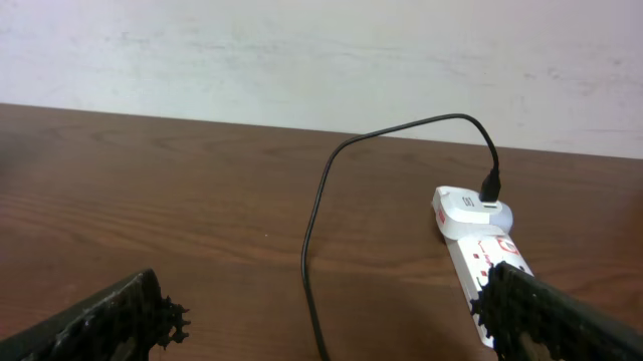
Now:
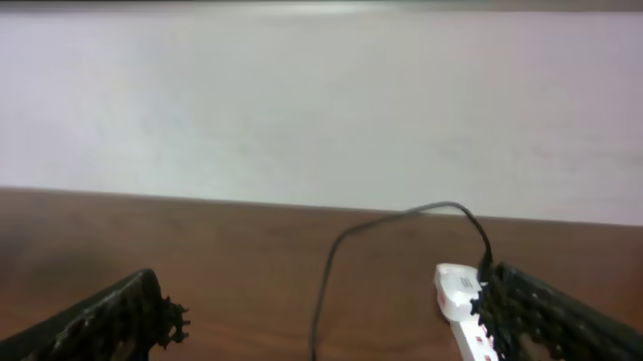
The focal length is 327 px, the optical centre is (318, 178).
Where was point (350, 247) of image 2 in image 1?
[345, 169]
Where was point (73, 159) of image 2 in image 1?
[41, 71]
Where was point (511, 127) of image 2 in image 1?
[527, 47]
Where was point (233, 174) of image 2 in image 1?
[221, 93]
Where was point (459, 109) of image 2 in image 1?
[472, 23]
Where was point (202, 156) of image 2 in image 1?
[186, 71]
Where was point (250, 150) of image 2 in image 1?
[239, 65]
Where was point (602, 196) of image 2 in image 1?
[609, 126]
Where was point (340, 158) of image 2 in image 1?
[337, 77]
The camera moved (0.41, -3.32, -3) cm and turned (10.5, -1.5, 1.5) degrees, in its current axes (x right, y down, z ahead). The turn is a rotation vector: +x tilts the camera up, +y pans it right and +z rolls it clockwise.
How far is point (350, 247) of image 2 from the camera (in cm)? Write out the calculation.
In image 1: (345, 169)
Lens distortion: small
Corrected for the turn = (345, 169) rotated by (-10.5, 1.5, -1.5) degrees = (355, 229)
Parallax in y = 229 - 247 = -18 px
Pixels from centre = 229 - 178 = 51 px
Depth = (focal length * move down - pixels from centre * move ahead) / parallax = (327 * (-3.32) - 51 * (-3)) / (-18) = (-1085.64 - (-153)) / (-18) = -932.64 / (-18) = 51.8 cm
